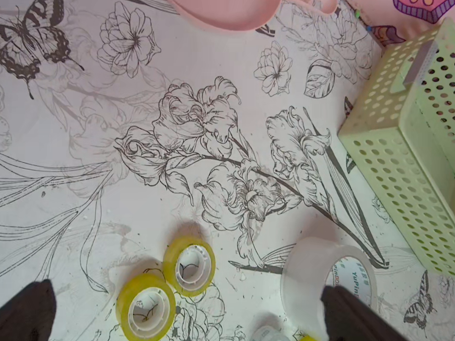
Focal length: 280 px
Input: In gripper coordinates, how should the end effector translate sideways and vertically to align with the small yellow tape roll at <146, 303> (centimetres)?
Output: Move 3.4 centimetres left and 13.5 centimetres down.
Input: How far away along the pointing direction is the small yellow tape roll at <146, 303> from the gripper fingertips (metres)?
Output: 0.092 metres more.
